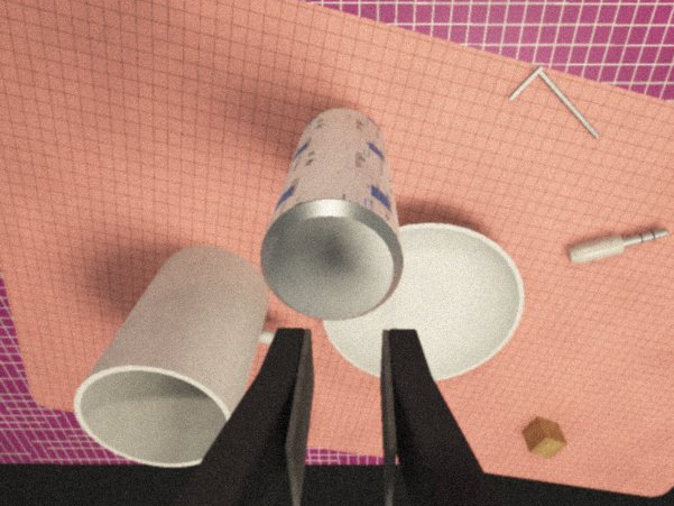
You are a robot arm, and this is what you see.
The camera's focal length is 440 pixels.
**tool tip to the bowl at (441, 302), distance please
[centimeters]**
Around 21.3 cm, I'd say.

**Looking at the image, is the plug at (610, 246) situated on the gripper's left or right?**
Should be right.

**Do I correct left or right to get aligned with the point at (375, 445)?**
Right, judging by the image.

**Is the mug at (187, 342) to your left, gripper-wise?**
Yes

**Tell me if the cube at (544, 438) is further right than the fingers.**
Yes

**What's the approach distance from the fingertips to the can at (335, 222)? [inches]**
About 1.6 in, forward only.

